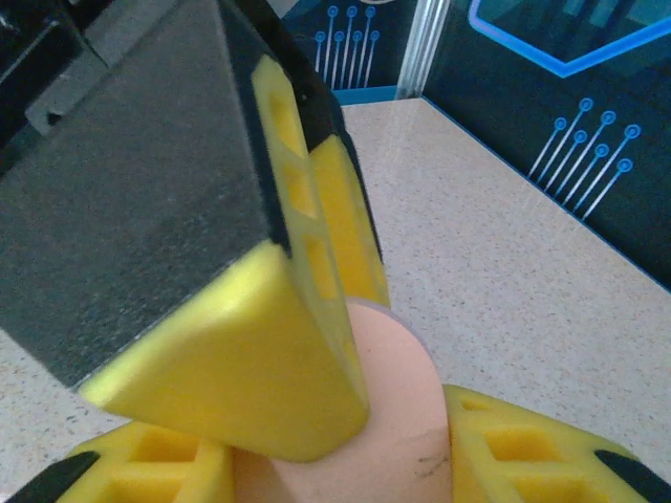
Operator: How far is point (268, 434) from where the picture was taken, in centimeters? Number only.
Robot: 6.2
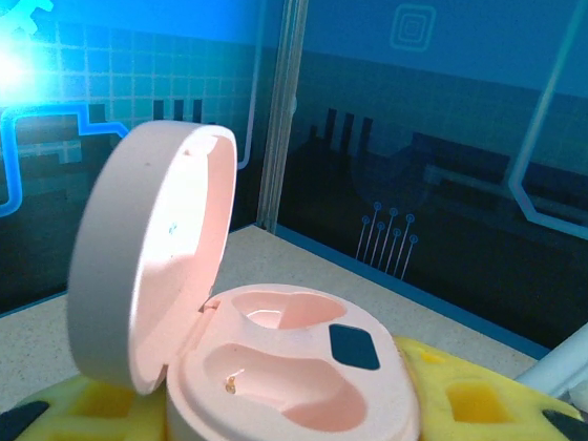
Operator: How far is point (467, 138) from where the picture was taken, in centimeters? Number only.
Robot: 71.9
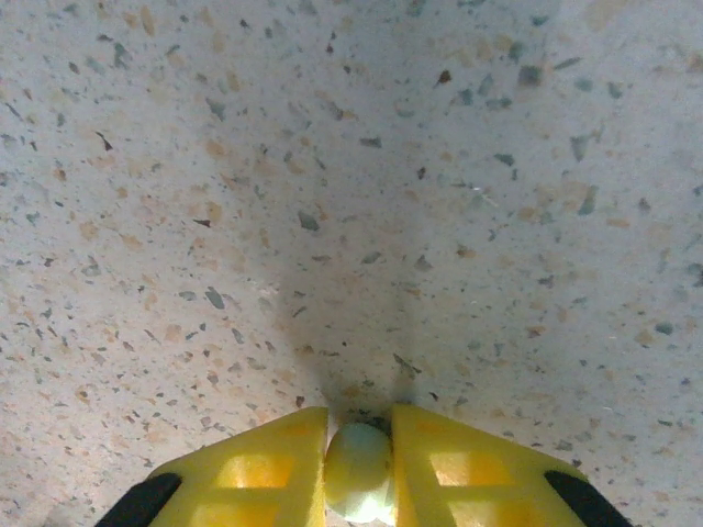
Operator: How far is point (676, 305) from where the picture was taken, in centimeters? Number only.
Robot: 7.0
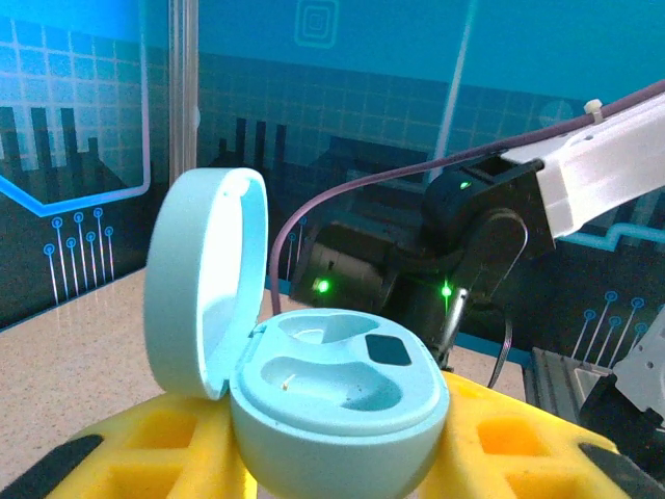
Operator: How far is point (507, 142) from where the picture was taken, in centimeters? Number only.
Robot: 29.0
